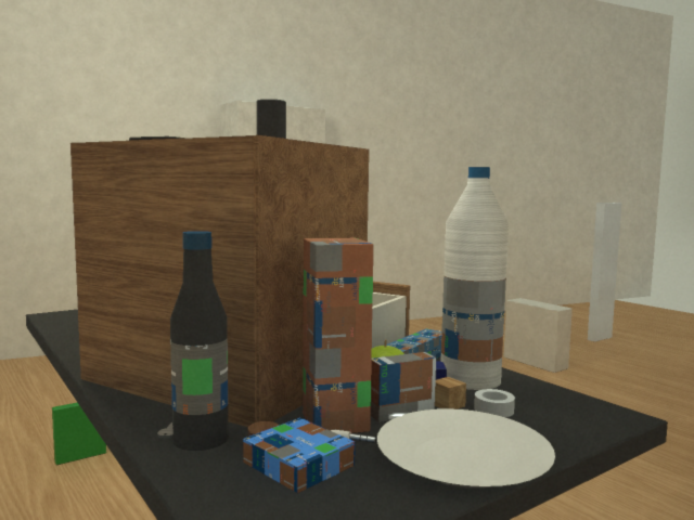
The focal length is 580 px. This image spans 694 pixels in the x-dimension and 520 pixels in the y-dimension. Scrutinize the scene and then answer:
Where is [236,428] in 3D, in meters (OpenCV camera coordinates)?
(-0.128, 0.196, 0.677)

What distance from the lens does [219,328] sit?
616 millimetres

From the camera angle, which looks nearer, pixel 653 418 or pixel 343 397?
pixel 343 397

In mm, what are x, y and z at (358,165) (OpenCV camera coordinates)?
(16, -135, 826)

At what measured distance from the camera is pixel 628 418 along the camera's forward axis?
72.2cm

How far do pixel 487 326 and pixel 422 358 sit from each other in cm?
13.9

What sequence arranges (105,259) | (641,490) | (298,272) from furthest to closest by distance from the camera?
1. (641,490)
2. (105,259)
3. (298,272)

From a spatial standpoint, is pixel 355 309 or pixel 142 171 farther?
pixel 142 171

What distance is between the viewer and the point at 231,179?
2.147ft

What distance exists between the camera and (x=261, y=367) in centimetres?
67.1

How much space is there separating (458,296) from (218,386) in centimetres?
35.9

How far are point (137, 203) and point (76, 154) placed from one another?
0.443ft

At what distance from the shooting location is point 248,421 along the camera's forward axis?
67.9 cm

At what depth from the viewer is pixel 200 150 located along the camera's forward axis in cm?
67.4

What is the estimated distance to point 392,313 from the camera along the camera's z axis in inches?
38.83

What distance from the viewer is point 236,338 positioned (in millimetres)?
675

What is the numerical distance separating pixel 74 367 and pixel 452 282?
586mm
